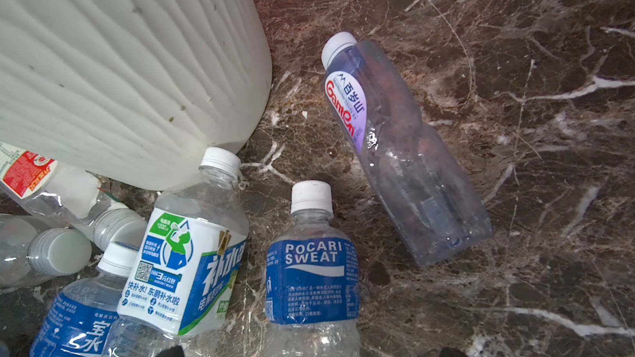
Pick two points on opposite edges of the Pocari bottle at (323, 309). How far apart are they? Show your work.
Physical size ≈ 5.9 cm
Endpoints: (265, 309), (358, 309)
Size in the image = 358 - 265 = 93 px
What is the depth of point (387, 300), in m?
0.201
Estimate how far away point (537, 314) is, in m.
0.177
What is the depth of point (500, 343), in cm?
17.9
